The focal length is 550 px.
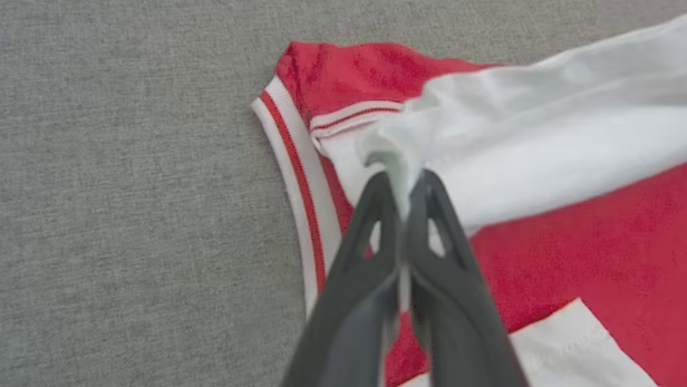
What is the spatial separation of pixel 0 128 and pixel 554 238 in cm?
20.8

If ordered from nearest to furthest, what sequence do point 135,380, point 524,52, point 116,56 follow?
point 135,380 < point 116,56 < point 524,52

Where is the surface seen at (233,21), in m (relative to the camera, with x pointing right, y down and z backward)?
(-0.044, -0.070, -0.220)

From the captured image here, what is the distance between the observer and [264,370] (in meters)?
0.188

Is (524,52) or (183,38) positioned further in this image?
(524,52)

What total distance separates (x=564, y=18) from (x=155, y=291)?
0.218m

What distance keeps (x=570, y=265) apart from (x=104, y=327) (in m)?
0.170

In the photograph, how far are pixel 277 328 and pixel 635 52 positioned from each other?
0.456 feet

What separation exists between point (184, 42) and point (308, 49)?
48 millimetres

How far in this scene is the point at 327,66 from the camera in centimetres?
21.2

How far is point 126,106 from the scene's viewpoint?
0.662 feet

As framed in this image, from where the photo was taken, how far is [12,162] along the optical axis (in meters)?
0.189

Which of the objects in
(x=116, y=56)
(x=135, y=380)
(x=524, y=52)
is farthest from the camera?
(x=524, y=52)

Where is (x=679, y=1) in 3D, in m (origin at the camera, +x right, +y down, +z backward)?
(0.185, -0.105, -0.276)

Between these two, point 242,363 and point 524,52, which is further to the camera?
point 524,52

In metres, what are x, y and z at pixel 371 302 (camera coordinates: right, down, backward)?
(0.004, 0.015, -0.075)

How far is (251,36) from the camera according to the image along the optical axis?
21.9 centimetres

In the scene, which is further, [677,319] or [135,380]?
[677,319]

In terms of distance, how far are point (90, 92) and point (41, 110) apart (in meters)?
0.017

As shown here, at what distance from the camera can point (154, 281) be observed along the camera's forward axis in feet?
0.616

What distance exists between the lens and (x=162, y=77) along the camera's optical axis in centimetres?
20.8

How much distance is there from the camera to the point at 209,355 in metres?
0.186

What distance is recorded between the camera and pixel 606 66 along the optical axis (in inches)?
4.77
